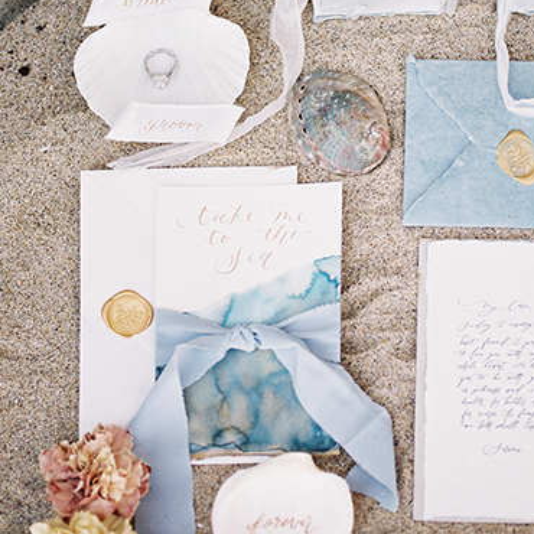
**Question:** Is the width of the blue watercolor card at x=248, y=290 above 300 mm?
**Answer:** No.

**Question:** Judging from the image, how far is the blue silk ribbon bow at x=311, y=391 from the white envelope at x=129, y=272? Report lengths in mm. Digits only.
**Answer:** 144

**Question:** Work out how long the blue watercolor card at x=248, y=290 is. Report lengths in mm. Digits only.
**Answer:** 171

